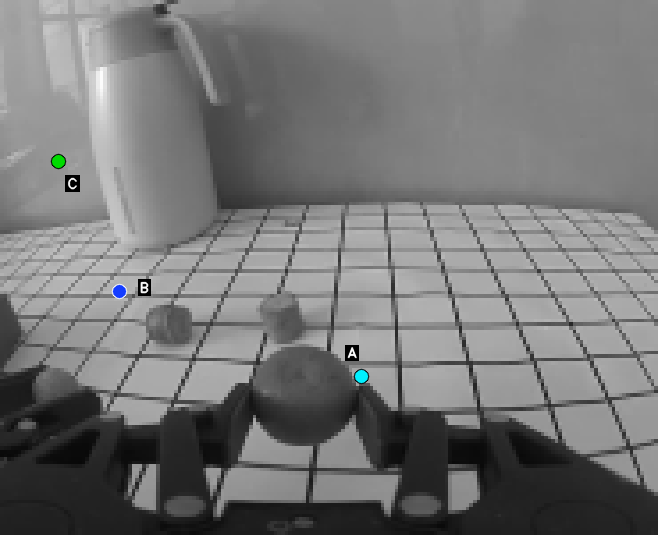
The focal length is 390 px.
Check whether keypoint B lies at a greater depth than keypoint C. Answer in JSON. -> {"estimate": false}
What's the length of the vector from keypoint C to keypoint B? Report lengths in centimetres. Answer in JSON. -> {"estimate_cm": 33}
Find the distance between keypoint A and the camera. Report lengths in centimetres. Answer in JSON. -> {"estimate_cm": 25}
